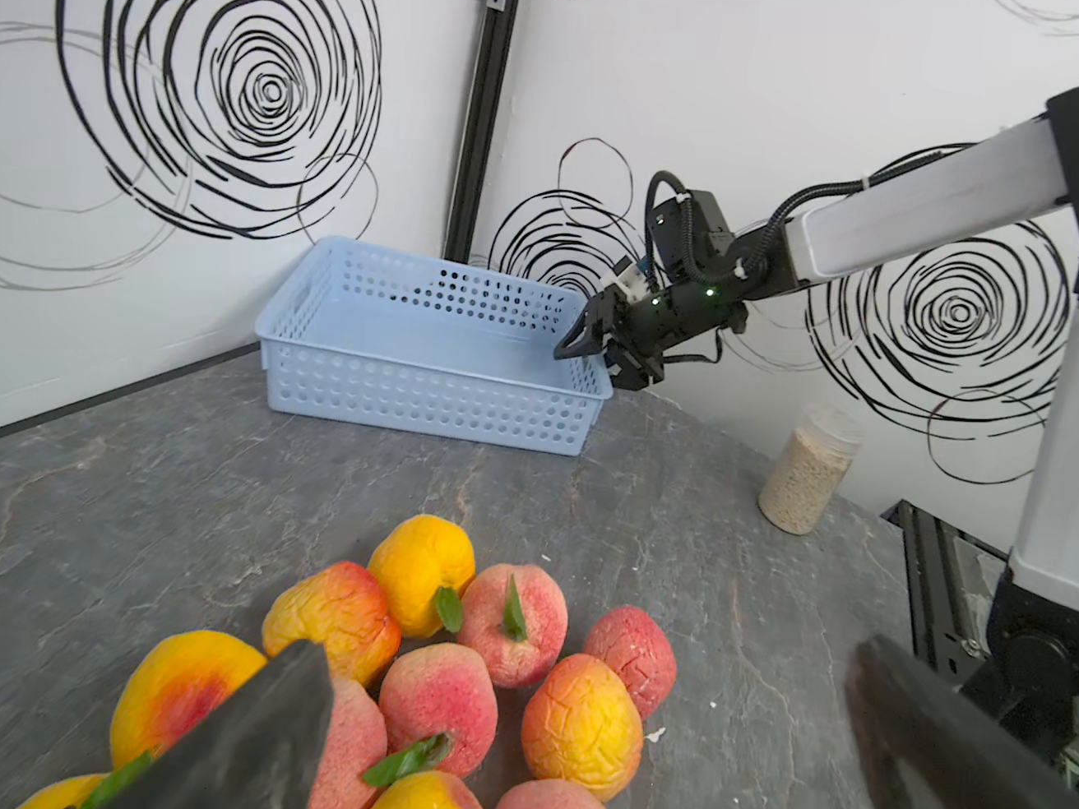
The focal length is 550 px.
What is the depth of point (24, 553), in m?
0.353
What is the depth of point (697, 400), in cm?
81.3
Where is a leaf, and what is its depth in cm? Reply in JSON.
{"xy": [423, 755], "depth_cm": 26.5}
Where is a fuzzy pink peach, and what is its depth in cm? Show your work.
Pixel: (516, 659)
Edges: (463, 624), (567, 627)
Size in pixels = √((567 − 463)² + (627 − 624)²) = 104 px
Real size ≈ 6.7 cm
Depth = focal length × real size ÷ size in pixels = 550 × 6.7 ÷ 104 = 35.4 cm
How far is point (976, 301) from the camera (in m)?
0.632
